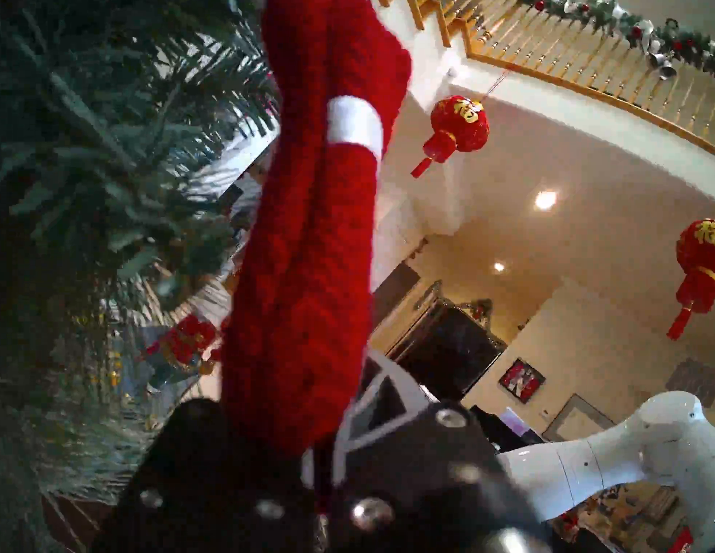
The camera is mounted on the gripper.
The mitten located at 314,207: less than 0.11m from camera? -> Yes.
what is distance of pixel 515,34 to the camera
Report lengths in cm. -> 241.2
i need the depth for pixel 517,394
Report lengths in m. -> 3.614
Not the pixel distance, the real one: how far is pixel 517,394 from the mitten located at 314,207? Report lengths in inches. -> 160.9
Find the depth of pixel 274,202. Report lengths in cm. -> 7.9
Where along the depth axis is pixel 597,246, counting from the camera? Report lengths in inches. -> 111.3
